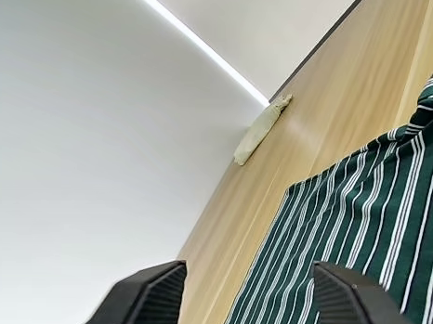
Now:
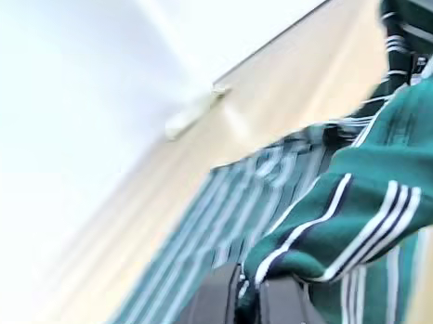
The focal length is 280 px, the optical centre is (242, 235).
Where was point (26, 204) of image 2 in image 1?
[144, 255]
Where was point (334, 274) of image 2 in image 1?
moved
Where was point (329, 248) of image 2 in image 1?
moved
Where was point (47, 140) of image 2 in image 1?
[152, 194]
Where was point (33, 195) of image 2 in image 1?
[148, 246]
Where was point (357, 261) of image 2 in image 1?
moved
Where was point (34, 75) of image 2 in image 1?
[133, 141]
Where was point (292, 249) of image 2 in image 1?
moved
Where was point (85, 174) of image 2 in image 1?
[186, 217]
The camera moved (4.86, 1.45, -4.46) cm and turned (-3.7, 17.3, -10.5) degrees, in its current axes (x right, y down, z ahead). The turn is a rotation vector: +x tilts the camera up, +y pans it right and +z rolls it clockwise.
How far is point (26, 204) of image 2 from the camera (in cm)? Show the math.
Same point in image 1: (144, 255)
Lens distortion: small
Corrected for the turn = (144, 255) rotated by (3.7, -17.3, 10.5) degrees = (34, 209)
Disparity in x = 34 - 26 = 8 px, too small to triangulate
Depth by eye ≈ 64.9 cm
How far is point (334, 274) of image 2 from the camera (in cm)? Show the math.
Same point in image 1: it moved, so can't triangulate
Depth by eye ≈ 8.7 cm
